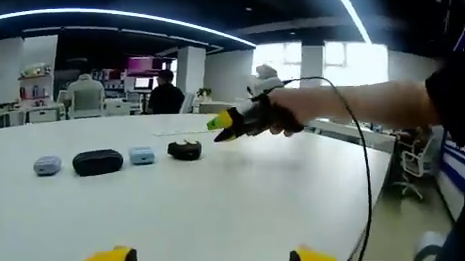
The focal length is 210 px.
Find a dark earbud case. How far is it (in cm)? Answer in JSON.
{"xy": [184, 150], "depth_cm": 41.4}
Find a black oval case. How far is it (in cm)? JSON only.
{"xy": [97, 161], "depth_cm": 30.9}
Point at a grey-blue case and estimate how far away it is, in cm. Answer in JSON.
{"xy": [47, 165], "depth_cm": 27.2}
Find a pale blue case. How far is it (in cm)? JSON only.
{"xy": [142, 155], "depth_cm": 37.1}
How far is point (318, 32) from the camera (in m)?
3.933
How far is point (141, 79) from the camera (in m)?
3.134
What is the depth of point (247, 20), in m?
3.993
